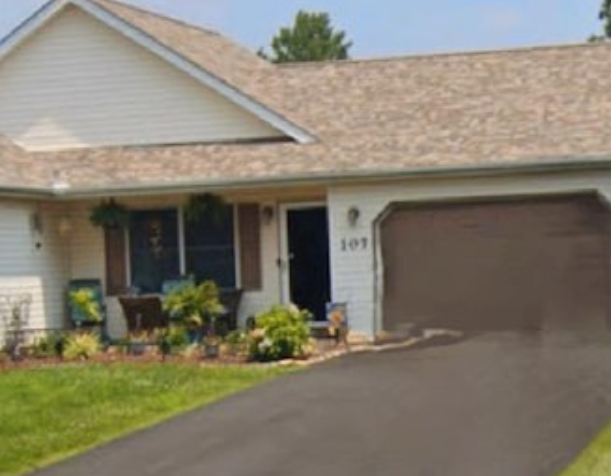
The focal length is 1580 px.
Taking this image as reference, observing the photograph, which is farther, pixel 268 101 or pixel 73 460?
pixel 268 101

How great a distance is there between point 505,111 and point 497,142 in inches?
62.8

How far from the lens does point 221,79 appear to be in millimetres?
25442

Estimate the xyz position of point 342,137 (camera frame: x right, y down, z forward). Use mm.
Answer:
(580, -1573, 24647)

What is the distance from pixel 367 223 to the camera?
2344 cm

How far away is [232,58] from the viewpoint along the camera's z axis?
29.0m

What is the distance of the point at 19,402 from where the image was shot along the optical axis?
56.0ft

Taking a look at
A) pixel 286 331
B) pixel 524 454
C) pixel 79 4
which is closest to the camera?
pixel 524 454

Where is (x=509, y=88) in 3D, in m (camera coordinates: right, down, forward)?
(3.31, -2.43, 25.87)

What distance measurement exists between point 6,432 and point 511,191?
9.87m

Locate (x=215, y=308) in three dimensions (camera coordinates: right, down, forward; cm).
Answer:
(-129, 102, 2273)

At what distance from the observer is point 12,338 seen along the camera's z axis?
23.1m

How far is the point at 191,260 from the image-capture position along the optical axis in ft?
81.9

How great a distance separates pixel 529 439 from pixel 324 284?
34.5 feet

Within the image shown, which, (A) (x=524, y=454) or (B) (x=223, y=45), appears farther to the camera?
(B) (x=223, y=45)

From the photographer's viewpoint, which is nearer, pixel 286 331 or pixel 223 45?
pixel 286 331

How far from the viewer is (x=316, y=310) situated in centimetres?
2469

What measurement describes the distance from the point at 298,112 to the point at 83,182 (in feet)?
12.8

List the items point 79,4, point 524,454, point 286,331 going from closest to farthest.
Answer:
1. point 524,454
2. point 286,331
3. point 79,4

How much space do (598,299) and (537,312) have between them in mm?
904

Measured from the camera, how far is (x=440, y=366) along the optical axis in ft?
63.1

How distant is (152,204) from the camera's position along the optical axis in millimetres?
24957

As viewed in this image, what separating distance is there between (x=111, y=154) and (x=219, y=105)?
6.37ft
